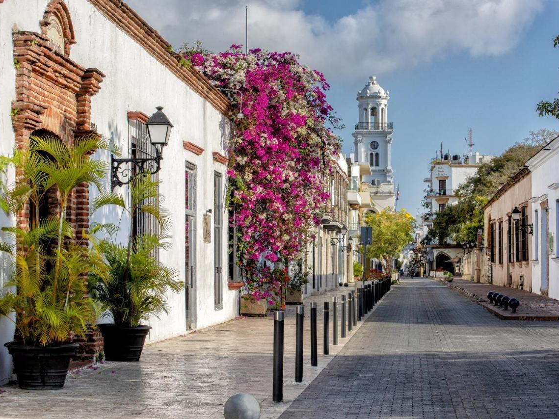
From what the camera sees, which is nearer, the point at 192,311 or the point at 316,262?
the point at 192,311

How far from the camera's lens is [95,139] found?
10.6m

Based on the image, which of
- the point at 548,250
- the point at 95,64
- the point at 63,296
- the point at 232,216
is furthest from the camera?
the point at 548,250

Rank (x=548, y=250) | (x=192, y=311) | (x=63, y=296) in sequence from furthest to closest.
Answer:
(x=548, y=250)
(x=192, y=311)
(x=63, y=296)

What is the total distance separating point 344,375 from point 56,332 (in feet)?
12.3

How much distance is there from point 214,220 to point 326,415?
11.9 metres

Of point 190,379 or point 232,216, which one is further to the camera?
point 232,216

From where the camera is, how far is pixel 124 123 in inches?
506

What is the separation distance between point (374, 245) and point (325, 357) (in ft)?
201

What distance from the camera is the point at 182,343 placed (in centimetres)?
1419

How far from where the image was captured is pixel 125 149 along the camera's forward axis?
12.9 metres

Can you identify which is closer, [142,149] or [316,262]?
[142,149]

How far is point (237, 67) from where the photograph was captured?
20.7m

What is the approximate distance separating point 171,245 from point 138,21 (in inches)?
148

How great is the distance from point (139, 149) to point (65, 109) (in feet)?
10.2

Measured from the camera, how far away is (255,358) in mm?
12097

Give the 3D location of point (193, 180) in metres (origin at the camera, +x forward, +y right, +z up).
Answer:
(17.23, -1.75, 0.58)

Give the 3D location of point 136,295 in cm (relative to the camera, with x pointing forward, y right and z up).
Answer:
(1105, -187, -112)

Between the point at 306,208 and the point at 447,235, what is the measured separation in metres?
52.1

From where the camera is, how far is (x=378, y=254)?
73.2m

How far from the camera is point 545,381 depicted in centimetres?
998

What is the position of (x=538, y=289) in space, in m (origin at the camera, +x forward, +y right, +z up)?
(33.08, 10.14, -3.13)

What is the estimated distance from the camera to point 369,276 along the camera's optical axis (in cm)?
6089
